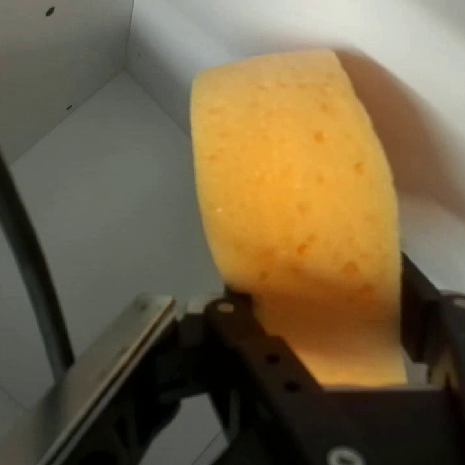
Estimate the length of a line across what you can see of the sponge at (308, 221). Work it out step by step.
Physical size ≈ 5.6 cm
Edge pixels: (204, 231), (397, 213)
Size in the image = sqrt((397 - 204)^2 + (231 - 213)^2) = 194 px
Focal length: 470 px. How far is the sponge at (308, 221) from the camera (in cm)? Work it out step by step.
Distance from the camera = focal length * physical size / size in the image = 470 * 5.6 / 194 = 13.6 cm
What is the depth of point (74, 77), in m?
0.285
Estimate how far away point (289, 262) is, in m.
0.135
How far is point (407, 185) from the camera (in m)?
0.210
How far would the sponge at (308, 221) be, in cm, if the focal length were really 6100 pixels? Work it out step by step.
Distance from the camera = focal length * physical size / size in the image = 6100 * 5.6 / 194 = 176.1 cm
